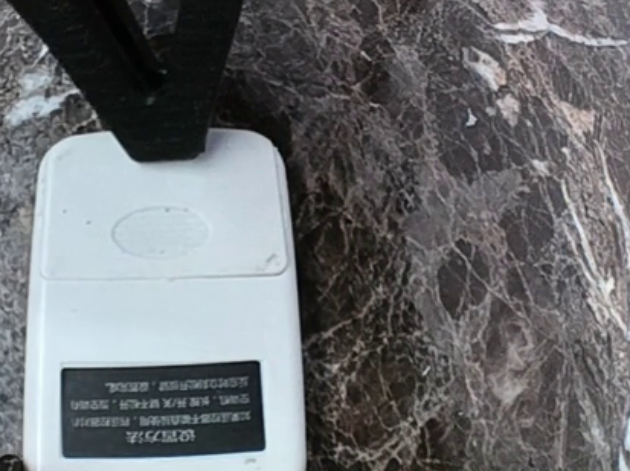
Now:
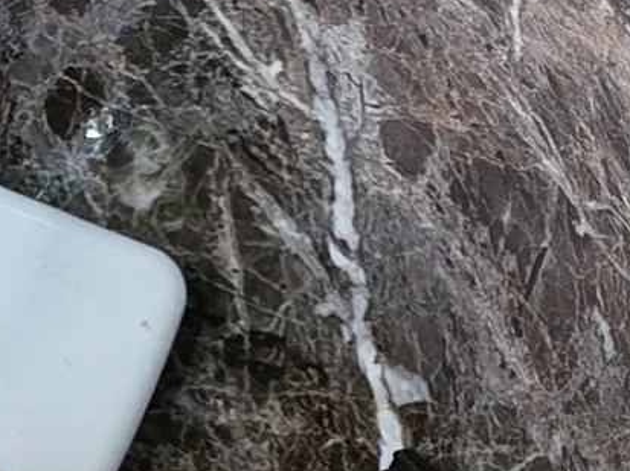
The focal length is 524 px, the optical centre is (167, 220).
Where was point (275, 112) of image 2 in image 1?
[606, 328]
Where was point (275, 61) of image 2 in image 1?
[610, 278]
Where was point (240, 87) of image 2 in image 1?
[586, 299]
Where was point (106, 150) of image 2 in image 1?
[486, 337]
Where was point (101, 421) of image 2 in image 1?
out of view
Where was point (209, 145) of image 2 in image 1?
[561, 351]
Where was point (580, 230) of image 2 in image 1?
out of view
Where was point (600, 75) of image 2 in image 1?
out of view
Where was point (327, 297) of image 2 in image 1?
out of view
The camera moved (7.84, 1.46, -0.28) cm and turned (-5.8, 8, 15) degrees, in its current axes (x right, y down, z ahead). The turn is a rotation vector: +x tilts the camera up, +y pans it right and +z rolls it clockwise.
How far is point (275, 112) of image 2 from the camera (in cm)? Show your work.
Match in image 1: (606, 328)
Lens distortion: too large to triangulate
Estimated depth ≈ 12.4 cm
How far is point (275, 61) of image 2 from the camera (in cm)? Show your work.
Match in image 1: (610, 278)
Lens distortion: too large to triangulate
Estimated depth ≈ 12.8 cm
